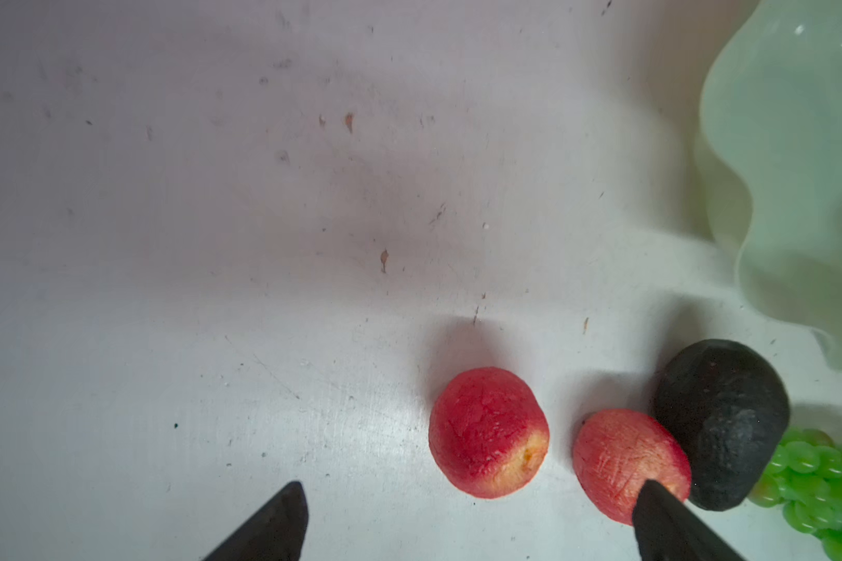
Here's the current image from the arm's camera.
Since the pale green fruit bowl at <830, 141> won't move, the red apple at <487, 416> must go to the right in the image to meet it.
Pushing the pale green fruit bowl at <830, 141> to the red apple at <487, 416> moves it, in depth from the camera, closer
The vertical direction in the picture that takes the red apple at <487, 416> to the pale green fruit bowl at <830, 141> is up.
